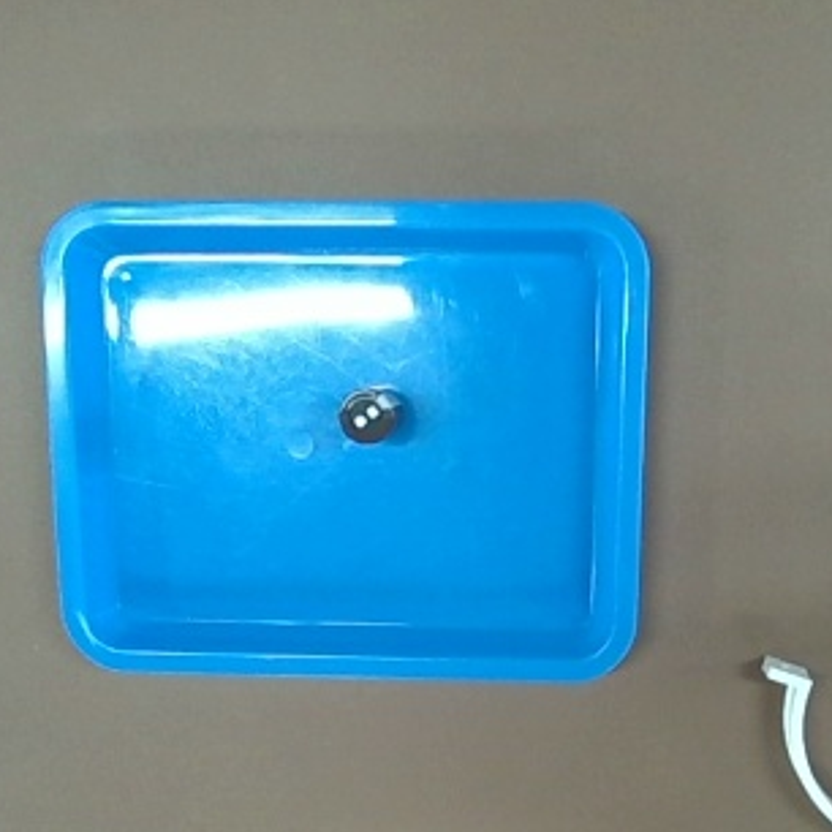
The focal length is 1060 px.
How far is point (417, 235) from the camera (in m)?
0.58
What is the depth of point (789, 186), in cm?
58.1
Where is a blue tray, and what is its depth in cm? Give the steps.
Pixel: (251, 534)
Opposite edges: (53, 441), (643, 441)
Span in pixels = 643 − 53 = 590 px
Actual span ≈ 33.3 cm
Depth = focal length × actual span ÷ span in pixels = 1060 × 33.3 ÷ 590 = 59.8 cm
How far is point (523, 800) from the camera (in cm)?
65.1
